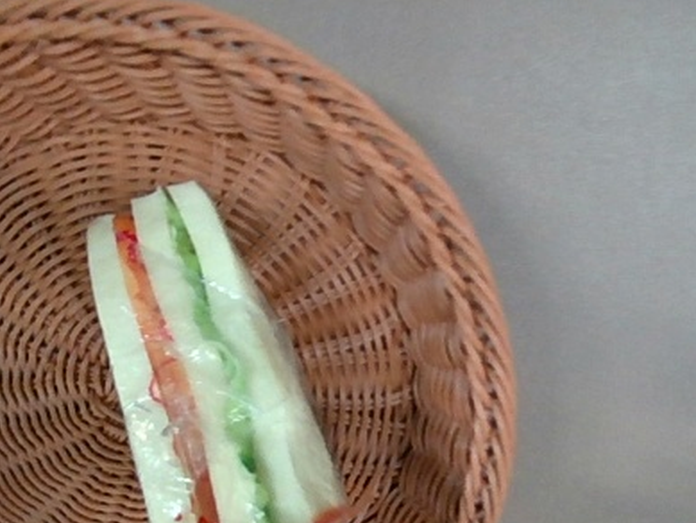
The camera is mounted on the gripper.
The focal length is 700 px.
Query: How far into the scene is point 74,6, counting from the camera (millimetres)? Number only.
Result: 239
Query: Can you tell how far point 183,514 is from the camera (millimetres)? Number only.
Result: 203
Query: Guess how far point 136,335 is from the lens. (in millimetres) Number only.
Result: 227
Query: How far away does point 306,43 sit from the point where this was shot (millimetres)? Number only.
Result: 289
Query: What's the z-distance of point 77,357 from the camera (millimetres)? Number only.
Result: 296
